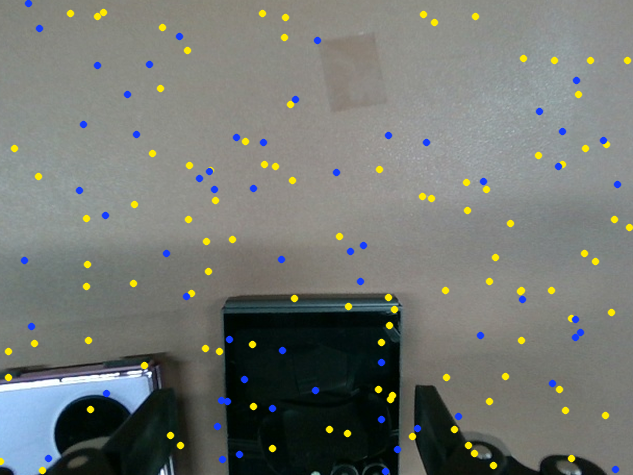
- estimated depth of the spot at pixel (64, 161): 16.6 centimetres
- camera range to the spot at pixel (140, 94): 16.5 centimetres
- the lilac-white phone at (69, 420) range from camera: 15.9 centimetres
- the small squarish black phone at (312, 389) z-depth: 16.2 centimetres
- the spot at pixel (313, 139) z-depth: 16.9 centimetres
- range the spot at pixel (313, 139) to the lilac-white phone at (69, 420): 14.9 centimetres
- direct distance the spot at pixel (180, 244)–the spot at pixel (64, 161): 5.8 centimetres
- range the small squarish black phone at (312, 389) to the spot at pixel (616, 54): 19.0 centimetres
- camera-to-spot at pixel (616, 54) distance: 17.0 centimetres
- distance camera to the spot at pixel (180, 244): 17.0 centimetres
